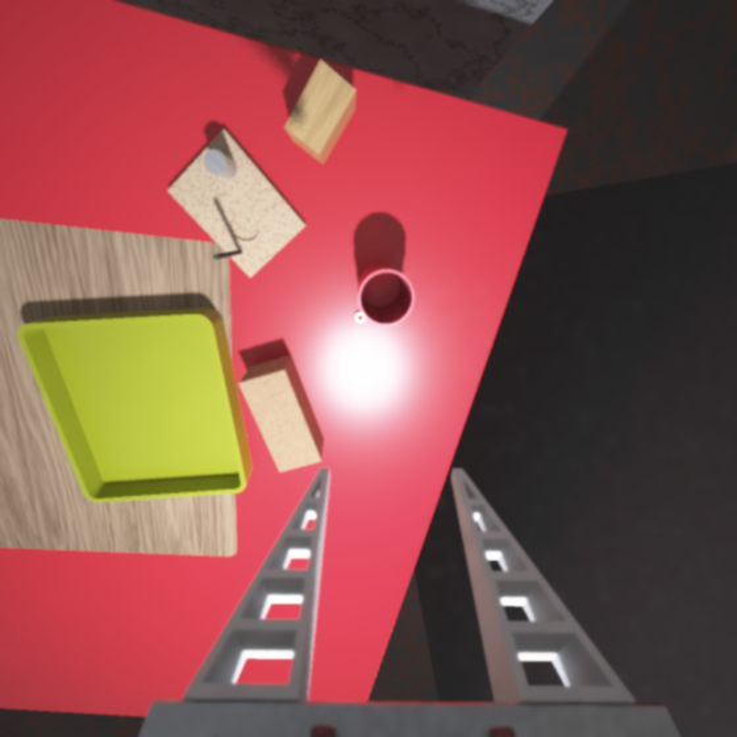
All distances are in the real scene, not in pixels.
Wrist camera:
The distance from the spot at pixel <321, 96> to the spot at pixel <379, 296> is 165 millimeters.
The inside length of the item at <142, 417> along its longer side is 193 millimeters.
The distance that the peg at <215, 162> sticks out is 28 millimeters.
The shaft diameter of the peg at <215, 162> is 17 millimeters.
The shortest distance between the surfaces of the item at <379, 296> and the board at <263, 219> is 67 millimeters.
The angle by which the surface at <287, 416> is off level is 0 deg.
